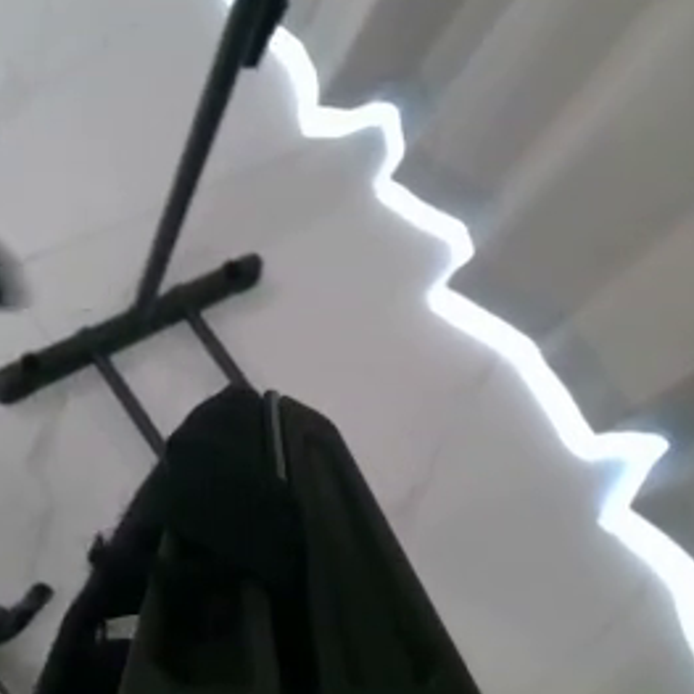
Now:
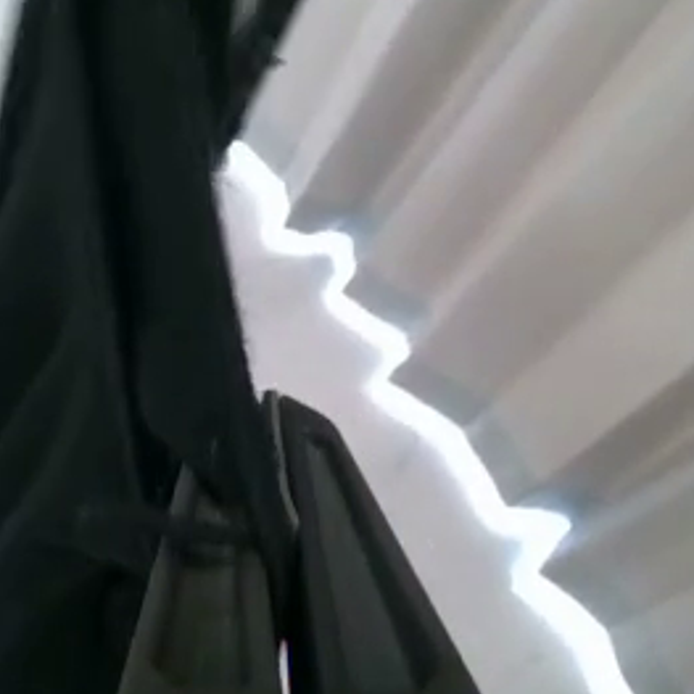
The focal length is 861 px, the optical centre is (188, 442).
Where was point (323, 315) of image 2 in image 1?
[373, 205]
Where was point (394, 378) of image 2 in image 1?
[454, 283]
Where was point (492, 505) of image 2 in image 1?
[576, 430]
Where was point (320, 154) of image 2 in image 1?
[365, 5]
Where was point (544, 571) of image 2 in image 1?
[636, 505]
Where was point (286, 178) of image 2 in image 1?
[310, 38]
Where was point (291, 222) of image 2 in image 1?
[329, 97]
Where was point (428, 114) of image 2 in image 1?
out of view
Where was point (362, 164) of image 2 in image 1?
[415, 23]
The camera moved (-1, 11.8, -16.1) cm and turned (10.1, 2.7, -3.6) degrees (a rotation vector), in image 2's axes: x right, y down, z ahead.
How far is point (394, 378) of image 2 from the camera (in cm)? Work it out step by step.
Match in image 1: (454, 283)
Lens distortion: small
Without the rotation = (454, 283) rotated by (-10.1, -2.7, 3.6) degrees = (411, 453)
Shift in y = 453 − 378 = 75 px
Pixels from centre = 453 − 442 = 11 px
Depth = (focal length × move down − pixels from centre × move ahead) / shift = (861 × 11.8 − 11 × (-16.1)) / 75 = (10159.8 − (-177.1)) / 75 = 10336.9 / 75 = 137.8 cm
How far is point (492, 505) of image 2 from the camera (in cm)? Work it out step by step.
Match in image 1: (576, 430)
Lens distortion: small
Without the rotation = (576, 430) rotated by (-10.1, -2.7, 3.6) degrees = (529, 605)
Shift in y = 605 − 505 = 100 px
Pixels from centre = 605 − 442 = 163 px
Depth = (focal length × move down − pixels from centre × move ahead) / shift = (861 × 11.8 − 163 × (-16.1)) / 100 = (10159.8 − (-2624.3)) / 100 = 12784.1 / 100 = 127.8 cm
